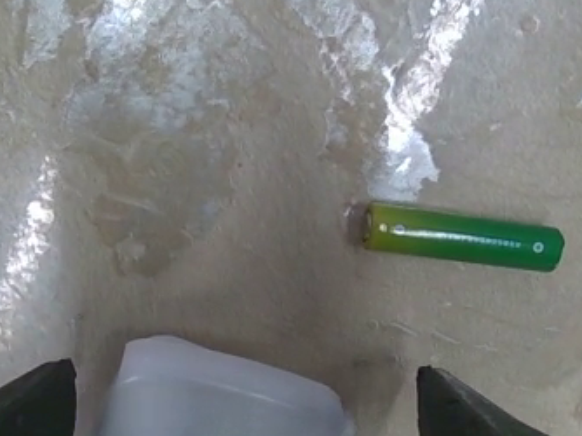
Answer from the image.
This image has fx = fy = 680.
Must the end effector translate rightward to align with the green battery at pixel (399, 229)? (yes/no) Yes.
how far ahead of the gripper tips is the green battery along its axis
Answer in inches. 0.8 in.
